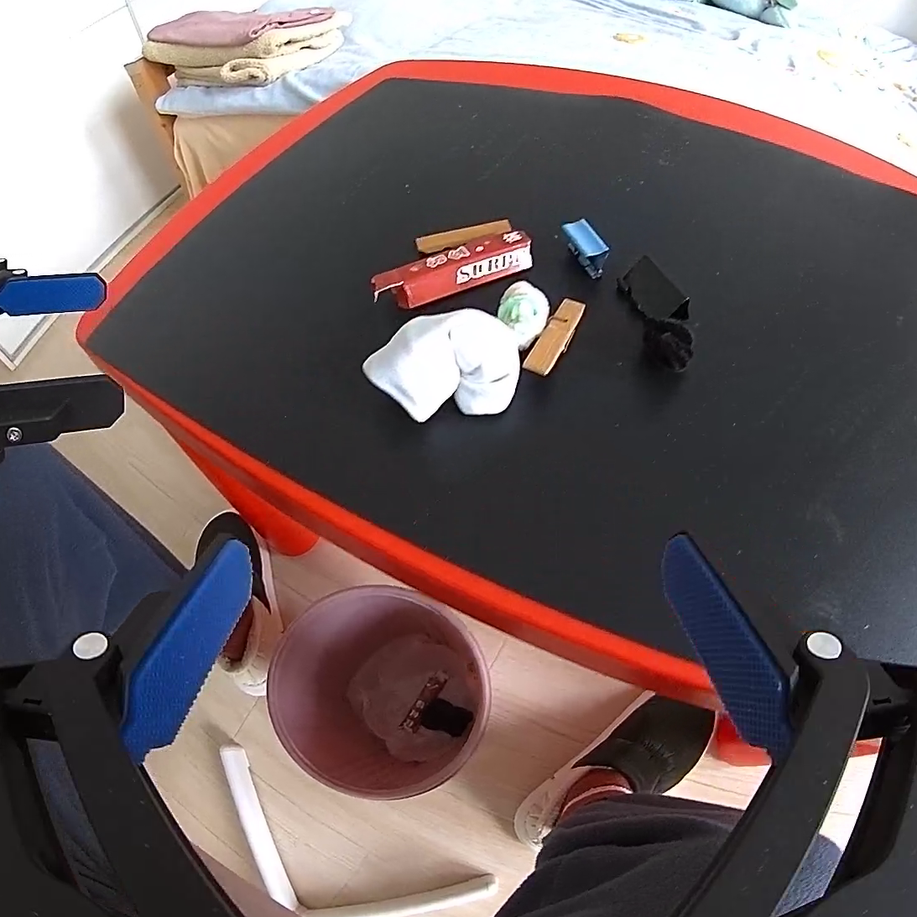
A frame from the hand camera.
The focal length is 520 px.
Prompt: In camera-relative terms, what left/right, up/down and forward/back movement carries the blue clip located at 591,252 to the position of the wooden peg located at 549,346?
(1) 3.0 centimeters left, then 5.6 centimeters down, then 2.8 centimeters back (2) 3.0 centimeters left, then 5.6 centimeters up, then 2.8 centimeters back (3) 3.0 centimeters right, then 5.6 centimeters down, then 2.8 centimeters back (4) 3.0 centimeters right, then 5.6 centimeters up, then 2.8 centimeters back
Response: (1) 3.0 centimeters left, then 5.6 centimeters down, then 2.8 centimeters back

Prompt: Could you work out how the white sock located at 465,354 must move to reach the wooden peg located at 549,346, in terms of the camera's left/right, up/down and forward/back?
(1) 4.1 centimeters left, then 0.6 centimeters up, then 2.3 centimeters forward (2) 4.1 centimeters right, then 0.6 centimeters up, then 2.3 centimeters forward
Response: (2) 4.1 centimeters right, then 0.6 centimeters up, then 2.3 centimeters forward

Prompt: Quick one: the white sock located at 465,354 narrower than 2 centimeters?
(1) Yes (2) No
Response: (2) No

